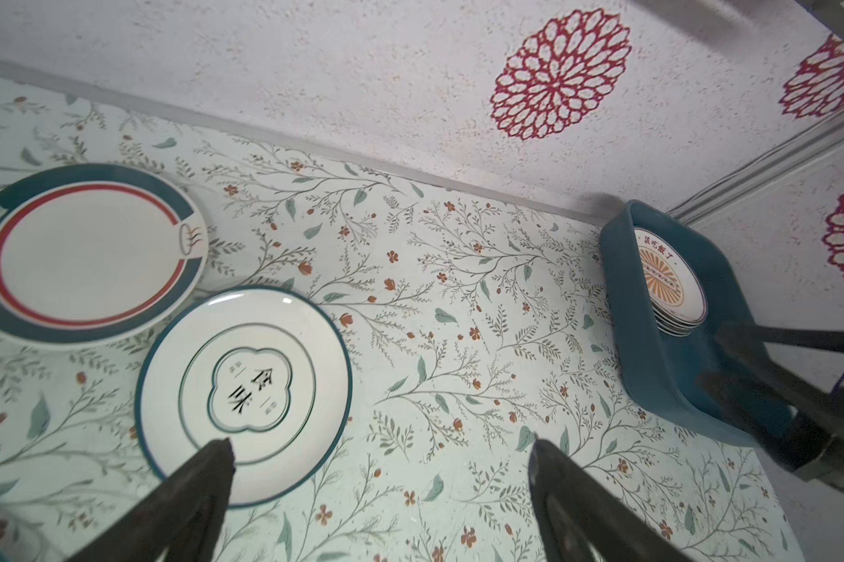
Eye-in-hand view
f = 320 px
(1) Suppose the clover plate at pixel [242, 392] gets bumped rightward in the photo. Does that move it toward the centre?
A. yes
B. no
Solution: A
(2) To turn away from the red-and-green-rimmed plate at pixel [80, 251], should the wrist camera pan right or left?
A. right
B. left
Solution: A
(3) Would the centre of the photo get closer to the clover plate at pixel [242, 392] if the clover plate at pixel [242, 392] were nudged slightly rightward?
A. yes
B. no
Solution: A
